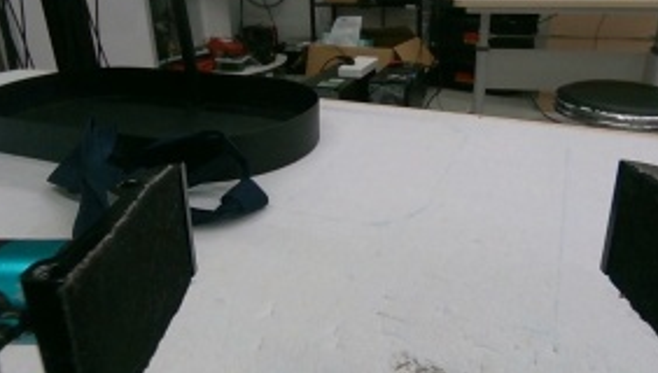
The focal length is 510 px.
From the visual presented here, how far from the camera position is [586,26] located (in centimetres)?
223.3

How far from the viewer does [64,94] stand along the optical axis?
0.496 metres

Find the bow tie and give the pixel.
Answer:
[141, 162]

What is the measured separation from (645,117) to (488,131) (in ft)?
3.038

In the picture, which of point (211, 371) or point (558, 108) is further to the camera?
point (558, 108)

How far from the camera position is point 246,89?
0.453m

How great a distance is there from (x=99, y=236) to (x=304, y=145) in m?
0.285

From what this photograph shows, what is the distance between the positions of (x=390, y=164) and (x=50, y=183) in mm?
213

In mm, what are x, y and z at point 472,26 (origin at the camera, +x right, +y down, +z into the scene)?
(796, -887, 2756)

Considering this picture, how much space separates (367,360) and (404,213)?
0.111 meters

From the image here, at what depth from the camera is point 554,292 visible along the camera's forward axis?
0.211 metres

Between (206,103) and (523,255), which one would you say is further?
(206,103)

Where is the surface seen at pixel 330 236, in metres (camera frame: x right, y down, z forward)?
(0.001, 0.025, 0.259)

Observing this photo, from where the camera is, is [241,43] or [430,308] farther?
[241,43]

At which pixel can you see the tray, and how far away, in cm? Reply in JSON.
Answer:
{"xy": [1, 124], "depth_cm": 36.7}

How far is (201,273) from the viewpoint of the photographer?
23.3 centimetres

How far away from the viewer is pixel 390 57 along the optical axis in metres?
2.529

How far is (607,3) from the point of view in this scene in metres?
1.267

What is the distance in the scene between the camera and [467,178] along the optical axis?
0.314 m
